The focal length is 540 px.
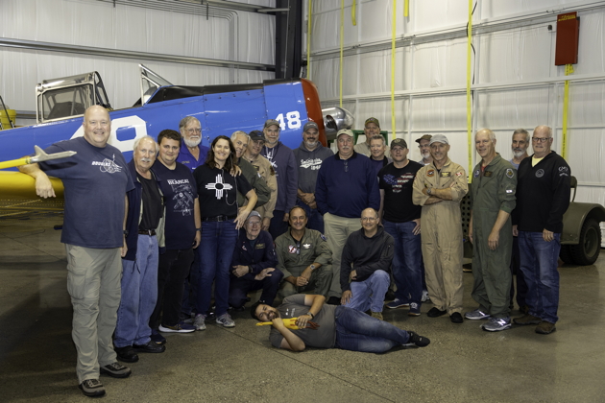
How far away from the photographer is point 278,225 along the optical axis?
236 inches

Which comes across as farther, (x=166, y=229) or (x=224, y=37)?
(x=224, y=37)

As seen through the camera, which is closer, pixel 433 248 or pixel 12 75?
pixel 433 248

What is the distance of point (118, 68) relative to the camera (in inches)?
583

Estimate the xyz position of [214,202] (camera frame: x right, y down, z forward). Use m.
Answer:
(-0.76, 0.01, 4.67)

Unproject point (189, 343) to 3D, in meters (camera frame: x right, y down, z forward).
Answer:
(-0.91, 1.15, 4.37)

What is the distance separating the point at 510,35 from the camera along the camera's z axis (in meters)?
11.5

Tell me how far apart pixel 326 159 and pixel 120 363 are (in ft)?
9.69

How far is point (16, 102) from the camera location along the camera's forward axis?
13.5 m

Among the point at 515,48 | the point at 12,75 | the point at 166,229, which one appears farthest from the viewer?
the point at 12,75

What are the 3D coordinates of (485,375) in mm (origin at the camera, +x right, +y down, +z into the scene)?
(1242, 1183, 3680)

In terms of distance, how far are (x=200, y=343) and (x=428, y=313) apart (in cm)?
219

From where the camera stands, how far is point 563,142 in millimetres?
10344

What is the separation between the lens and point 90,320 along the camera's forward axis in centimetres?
343

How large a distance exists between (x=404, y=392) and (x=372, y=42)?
41.4ft

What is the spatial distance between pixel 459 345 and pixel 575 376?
88cm

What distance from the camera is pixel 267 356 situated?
407 cm

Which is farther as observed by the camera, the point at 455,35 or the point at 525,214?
the point at 455,35

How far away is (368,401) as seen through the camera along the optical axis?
3.25m

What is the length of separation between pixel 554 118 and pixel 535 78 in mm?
926

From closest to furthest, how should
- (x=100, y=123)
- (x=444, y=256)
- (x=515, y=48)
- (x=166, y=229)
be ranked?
(x=100, y=123), (x=166, y=229), (x=444, y=256), (x=515, y=48)

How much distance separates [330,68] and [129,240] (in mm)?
12981

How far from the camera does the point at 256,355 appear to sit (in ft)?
13.4
